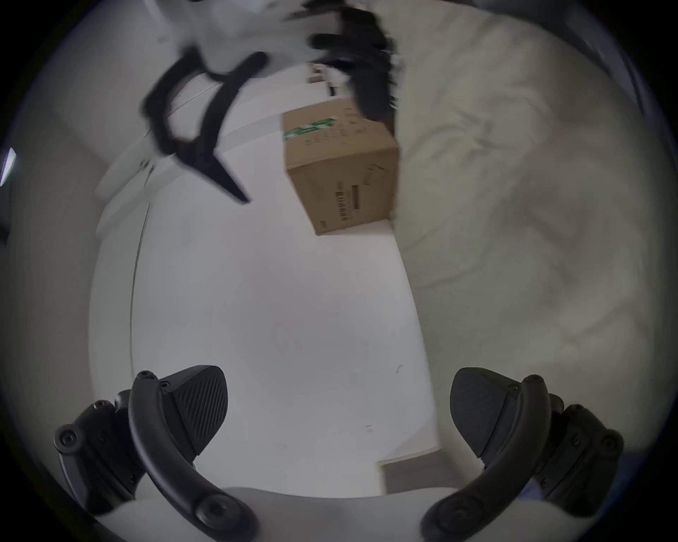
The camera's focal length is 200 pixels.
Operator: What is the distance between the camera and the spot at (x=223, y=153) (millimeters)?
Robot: 1746
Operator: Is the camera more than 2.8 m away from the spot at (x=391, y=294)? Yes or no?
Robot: no
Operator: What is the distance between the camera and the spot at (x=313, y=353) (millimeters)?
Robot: 1092
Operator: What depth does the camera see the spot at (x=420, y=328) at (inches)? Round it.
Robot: 42
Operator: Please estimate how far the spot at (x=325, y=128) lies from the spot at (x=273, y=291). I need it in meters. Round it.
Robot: 0.97
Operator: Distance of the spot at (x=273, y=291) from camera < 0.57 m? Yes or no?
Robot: no
